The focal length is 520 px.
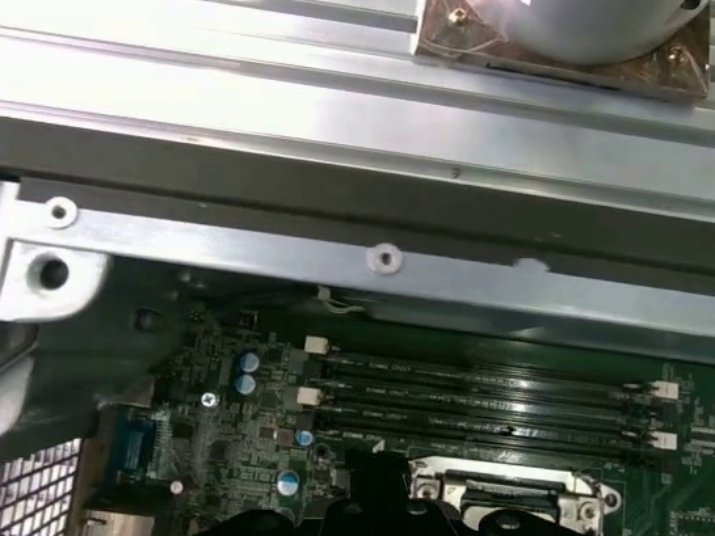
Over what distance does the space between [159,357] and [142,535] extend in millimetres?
68

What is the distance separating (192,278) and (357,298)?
0.208 feet

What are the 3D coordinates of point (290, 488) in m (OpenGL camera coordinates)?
(-0.027, -0.089, -0.208)

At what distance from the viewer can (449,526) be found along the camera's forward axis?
0.104 m

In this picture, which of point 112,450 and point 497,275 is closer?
point 497,275

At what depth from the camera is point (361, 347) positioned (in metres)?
0.227

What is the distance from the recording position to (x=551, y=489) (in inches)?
8.73

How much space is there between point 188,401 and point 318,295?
8.2cm

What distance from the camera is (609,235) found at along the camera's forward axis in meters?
0.084

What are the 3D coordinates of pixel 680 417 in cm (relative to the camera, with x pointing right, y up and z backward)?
(14.6, -6.8, -23.6)

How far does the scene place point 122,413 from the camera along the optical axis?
0.206m

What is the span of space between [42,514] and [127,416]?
56mm

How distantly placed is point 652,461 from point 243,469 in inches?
6.74

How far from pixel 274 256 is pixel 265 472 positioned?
16.4 centimetres

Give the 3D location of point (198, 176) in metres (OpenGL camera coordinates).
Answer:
(-0.024, 0.014, -0.079)

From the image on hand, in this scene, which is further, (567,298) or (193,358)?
(193,358)

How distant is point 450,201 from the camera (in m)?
0.082

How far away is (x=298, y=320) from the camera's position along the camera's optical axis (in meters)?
0.228

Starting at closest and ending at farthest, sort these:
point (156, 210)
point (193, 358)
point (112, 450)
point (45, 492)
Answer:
point (156, 210) → point (45, 492) → point (112, 450) → point (193, 358)

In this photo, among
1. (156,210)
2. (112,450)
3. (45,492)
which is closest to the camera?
(156,210)

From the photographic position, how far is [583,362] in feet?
0.771

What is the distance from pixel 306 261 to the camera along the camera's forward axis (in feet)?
0.263
